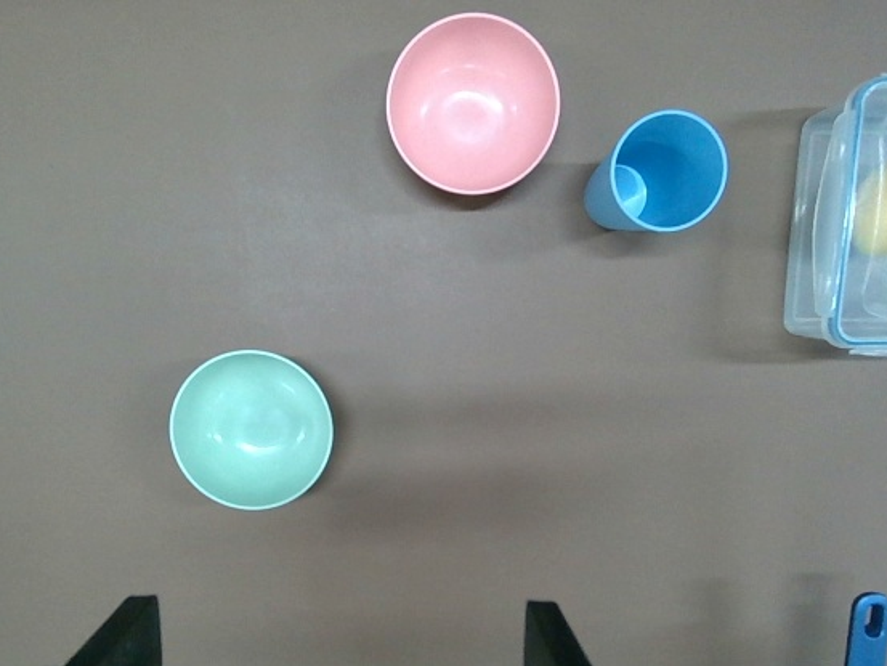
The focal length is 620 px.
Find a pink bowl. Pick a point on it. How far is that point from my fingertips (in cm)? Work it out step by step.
Where the fingertips would meet: pixel (348, 613), depth ≈ 16.4 cm
Pink bowl: pixel (472, 105), depth ≈ 51.9 cm
Forward = object depth - fingertip depth = 51.9 - 16.4 = 35.5 cm
Right of the fingertips ≈ 8.1 cm
Down from the fingertips ≈ -29.7 cm
Straight-line distance = √(forward² + right² + down²) = √(35.5² + 8.1² + (-29.7)²) = 47.0 cm
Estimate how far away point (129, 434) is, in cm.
57.0
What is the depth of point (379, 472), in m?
0.57
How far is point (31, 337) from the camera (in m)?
0.56
